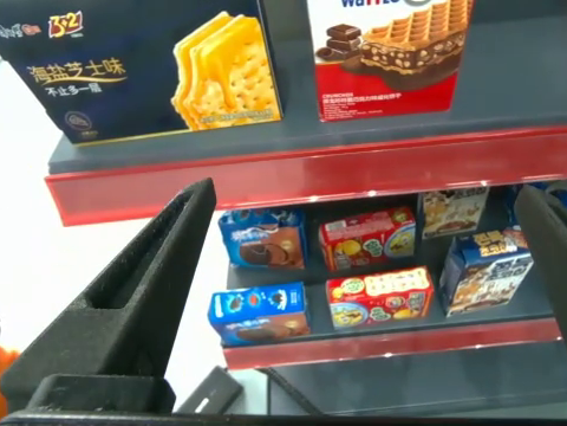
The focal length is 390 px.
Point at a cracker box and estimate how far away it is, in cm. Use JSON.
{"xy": [151, 65], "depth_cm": 24.3}
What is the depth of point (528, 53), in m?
0.33
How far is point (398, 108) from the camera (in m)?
0.28
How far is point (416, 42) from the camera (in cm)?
23.6
